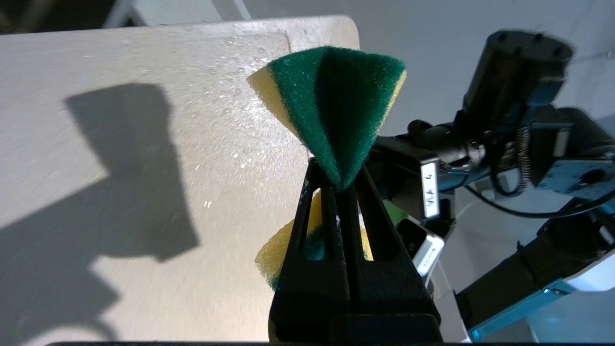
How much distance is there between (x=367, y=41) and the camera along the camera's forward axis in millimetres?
495

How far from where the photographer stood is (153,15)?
17.36 inches

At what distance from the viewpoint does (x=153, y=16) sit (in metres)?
0.442
